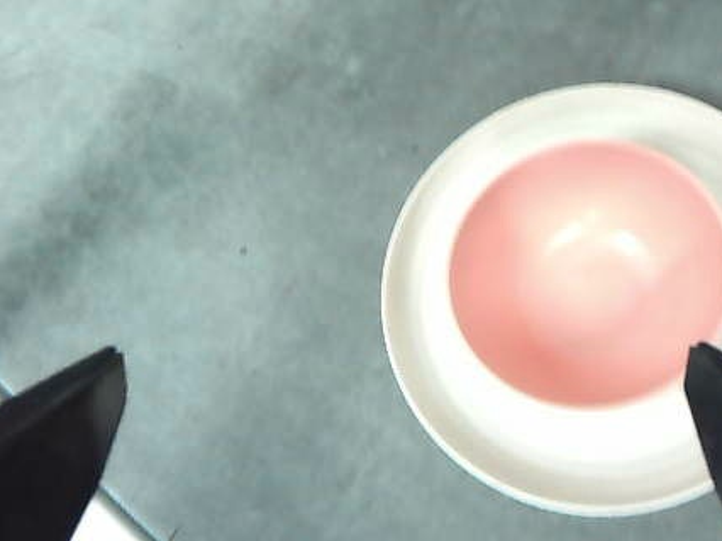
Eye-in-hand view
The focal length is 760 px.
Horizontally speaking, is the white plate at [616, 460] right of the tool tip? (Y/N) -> Y
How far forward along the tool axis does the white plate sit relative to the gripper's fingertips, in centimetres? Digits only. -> 16.4
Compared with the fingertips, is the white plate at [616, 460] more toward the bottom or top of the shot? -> bottom
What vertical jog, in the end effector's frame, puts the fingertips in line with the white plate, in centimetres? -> 16.0 down
